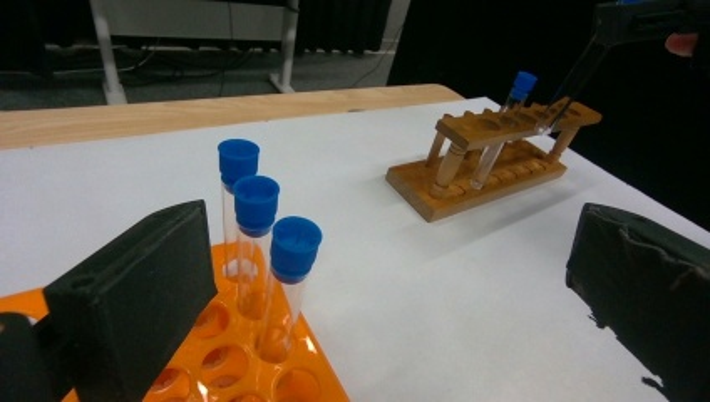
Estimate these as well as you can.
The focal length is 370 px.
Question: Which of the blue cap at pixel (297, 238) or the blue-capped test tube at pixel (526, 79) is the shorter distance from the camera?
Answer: blue cap

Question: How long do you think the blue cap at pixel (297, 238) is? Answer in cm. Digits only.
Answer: 2

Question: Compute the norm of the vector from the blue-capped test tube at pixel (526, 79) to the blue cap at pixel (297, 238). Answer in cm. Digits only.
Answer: 27

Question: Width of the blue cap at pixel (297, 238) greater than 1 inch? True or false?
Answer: false

